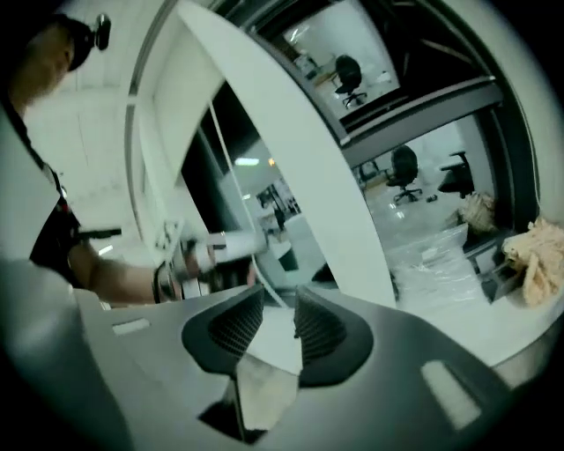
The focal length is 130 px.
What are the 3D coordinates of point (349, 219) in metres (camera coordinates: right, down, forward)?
(0.093, -0.002, 0.168)

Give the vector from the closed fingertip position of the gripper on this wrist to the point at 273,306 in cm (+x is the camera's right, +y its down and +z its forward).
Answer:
(-4.1, 52.9, 70.6)

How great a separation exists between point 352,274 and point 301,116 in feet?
0.805

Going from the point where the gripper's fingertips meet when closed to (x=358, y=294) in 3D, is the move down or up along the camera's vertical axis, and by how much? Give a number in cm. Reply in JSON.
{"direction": "down", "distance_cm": 7.4}

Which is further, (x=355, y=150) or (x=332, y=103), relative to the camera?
(x=332, y=103)

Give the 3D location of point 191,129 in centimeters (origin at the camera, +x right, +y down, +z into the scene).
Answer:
(-40.7, -42.0, 46.9)

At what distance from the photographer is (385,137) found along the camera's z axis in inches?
12.04

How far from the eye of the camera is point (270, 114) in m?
0.170

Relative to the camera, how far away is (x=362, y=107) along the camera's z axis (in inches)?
29.16

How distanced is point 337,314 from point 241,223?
39.42 inches

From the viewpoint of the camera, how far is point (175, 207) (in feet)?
2.260

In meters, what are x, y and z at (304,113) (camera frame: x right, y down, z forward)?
(0.032, -0.145, 0.147)

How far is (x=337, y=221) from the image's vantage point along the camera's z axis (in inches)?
7.01

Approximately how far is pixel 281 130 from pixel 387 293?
307mm

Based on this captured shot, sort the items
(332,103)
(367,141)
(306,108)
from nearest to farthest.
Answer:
1. (306,108)
2. (367,141)
3. (332,103)

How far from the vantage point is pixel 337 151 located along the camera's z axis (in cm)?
14.7

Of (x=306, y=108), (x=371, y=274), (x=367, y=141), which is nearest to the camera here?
(x=306, y=108)

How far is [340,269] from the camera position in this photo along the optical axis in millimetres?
199

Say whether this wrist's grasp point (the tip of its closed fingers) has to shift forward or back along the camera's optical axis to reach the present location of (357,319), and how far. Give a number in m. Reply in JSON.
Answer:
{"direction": "back", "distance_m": 0.053}

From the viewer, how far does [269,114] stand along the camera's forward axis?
6.73 inches

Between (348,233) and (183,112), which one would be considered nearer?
(348,233)

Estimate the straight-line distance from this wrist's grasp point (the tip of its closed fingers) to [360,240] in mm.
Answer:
136

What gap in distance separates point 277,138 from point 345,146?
1.050 ft

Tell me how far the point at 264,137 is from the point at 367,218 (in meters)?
0.193

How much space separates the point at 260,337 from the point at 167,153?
4.282 feet

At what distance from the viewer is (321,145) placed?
0.154 metres

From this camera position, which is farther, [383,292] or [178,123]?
[178,123]
